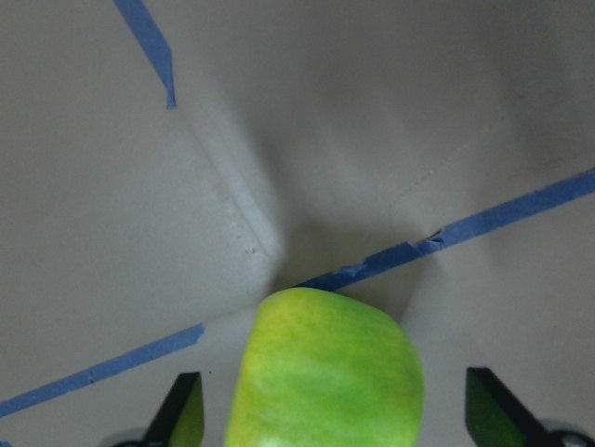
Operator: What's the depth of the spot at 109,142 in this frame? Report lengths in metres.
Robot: 0.183 m
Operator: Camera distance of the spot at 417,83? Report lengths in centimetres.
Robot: 15.9 cm
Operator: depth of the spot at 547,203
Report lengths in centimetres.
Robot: 17.1 cm
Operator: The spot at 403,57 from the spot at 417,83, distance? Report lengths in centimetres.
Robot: 1.1 cm
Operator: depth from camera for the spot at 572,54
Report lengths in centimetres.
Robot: 14.9 cm
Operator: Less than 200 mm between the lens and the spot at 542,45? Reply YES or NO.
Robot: YES
